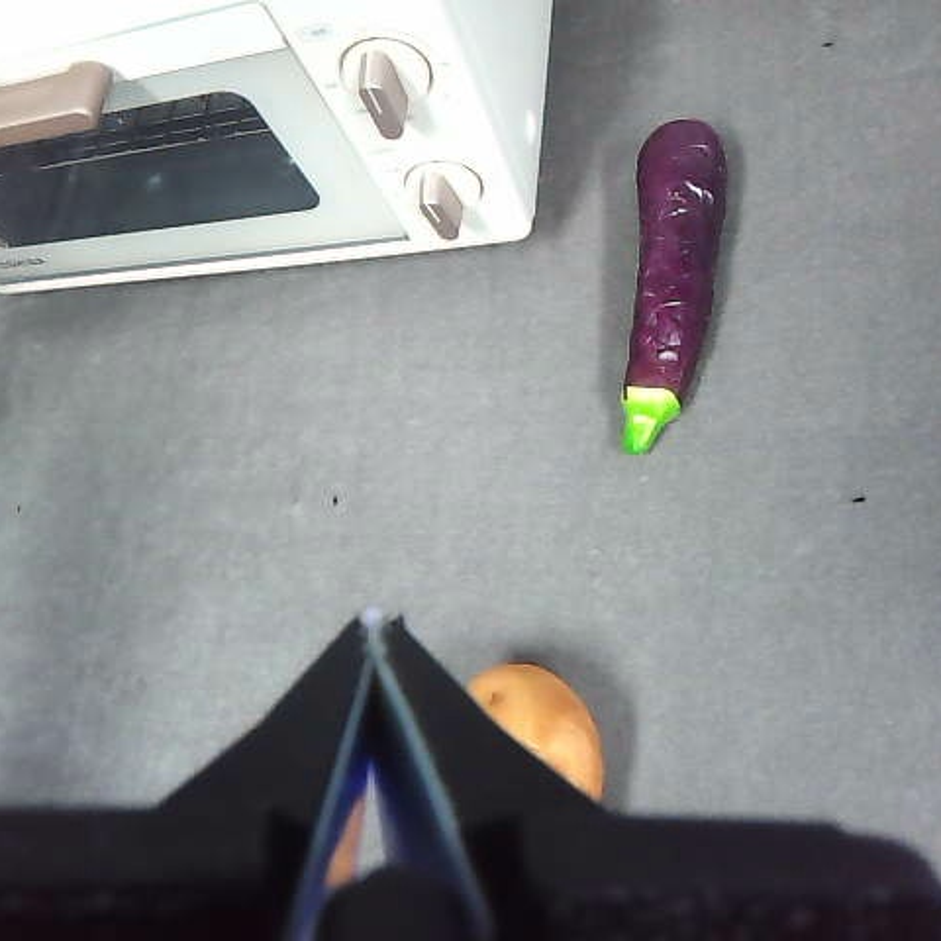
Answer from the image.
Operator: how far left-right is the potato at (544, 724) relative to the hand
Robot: 6.5 centimeters to the right
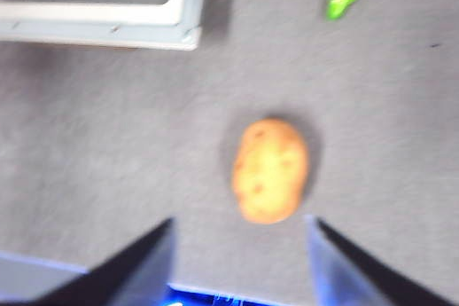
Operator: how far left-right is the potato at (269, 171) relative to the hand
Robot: 1.9 centimeters to the right
